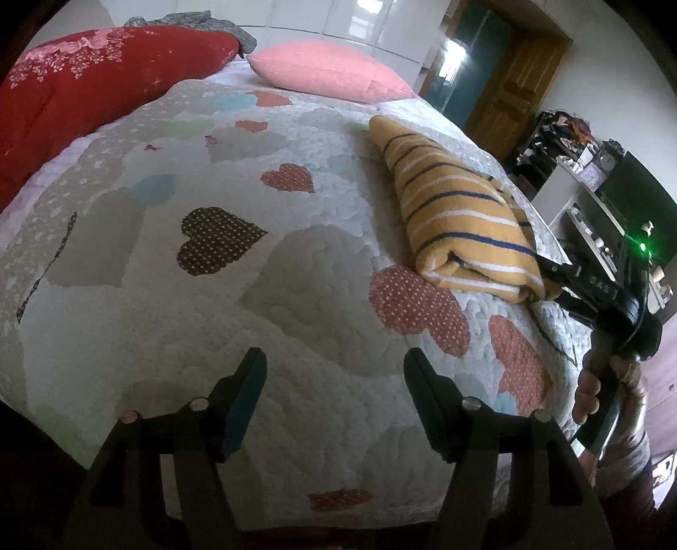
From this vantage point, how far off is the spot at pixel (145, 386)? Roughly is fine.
~4 inches
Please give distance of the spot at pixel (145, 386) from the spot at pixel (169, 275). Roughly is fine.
~3 inches
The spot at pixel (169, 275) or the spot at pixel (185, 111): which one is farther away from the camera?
the spot at pixel (185, 111)
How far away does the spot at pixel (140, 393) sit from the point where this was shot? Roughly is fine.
~4 inches
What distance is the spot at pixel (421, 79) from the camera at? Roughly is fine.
~78 inches
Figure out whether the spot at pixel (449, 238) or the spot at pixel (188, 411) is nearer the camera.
the spot at pixel (188, 411)
